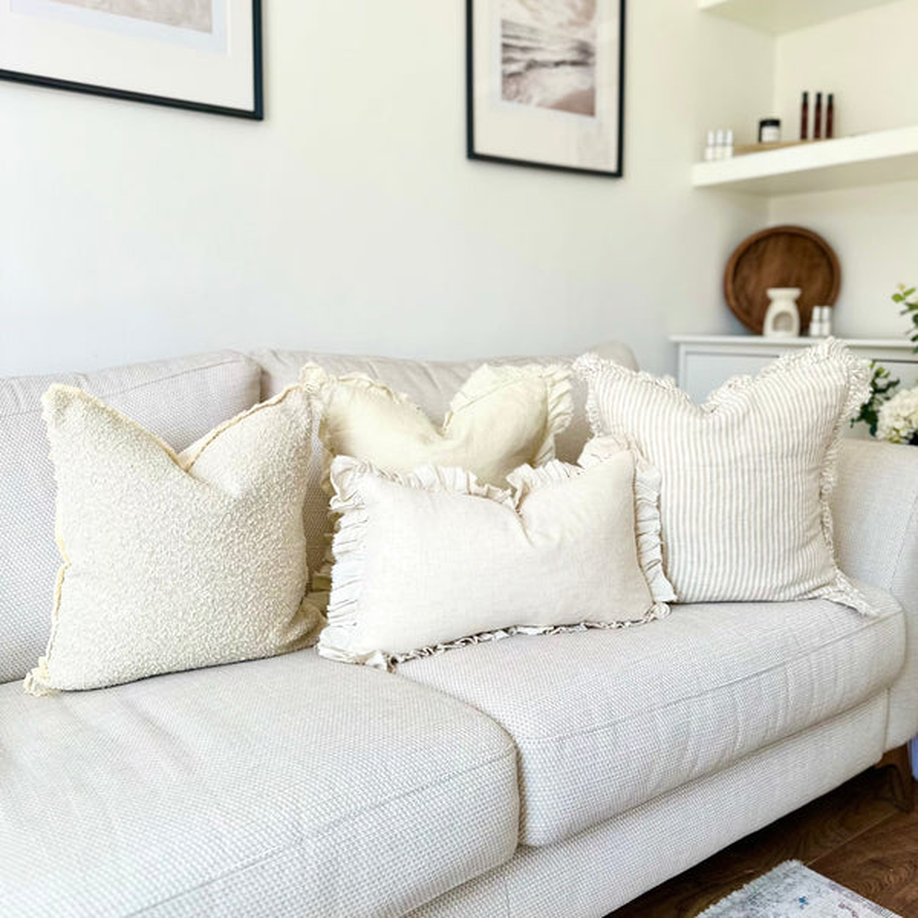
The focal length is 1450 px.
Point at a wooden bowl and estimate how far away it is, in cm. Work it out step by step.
Location: (781, 271)
Endpoints: (724, 289), (837, 257)
Span in the image = √((837 - 724)² + (289 - 257)²) = 117 px
True span ≈ 32.0 cm
Distance = focal length · true span / span in the image = 1450 · 32.0 / 117 = 396.6 cm
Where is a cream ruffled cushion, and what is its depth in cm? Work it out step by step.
Location: (490, 554)
Endpoints: (334, 576), (658, 530)
Span in the image = √((658 - 334)² + (576 - 530)²) = 327 px
True span ≈ 52.6 cm
Distance = focal length · true span / span in the image = 1450 · 52.6 / 327 = 233.2 cm
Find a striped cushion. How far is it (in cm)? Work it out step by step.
Location: (741, 472)
Endpoints: (594, 355), (866, 612)
Span in the image = √((866 - 594)² + (612 - 355)²) = 374 px
True span ≈ 65.5 cm
Distance = focal length · true span / span in the image = 1450 · 65.5 / 374 = 253.9 cm
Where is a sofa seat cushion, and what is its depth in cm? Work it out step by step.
Location: (664, 696)
Endpoints: (407, 678), (903, 641)
Span in the image = √((903 - 407)² + (678 - 641)²) = 497 px
True span ≈ 77.2 cm
Distance = focal length · true span / span in the image = 1450 · 77.2 / 497 = 225.2 cm
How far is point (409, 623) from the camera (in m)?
2.268
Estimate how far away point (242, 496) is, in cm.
224.6
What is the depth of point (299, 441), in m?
2.332
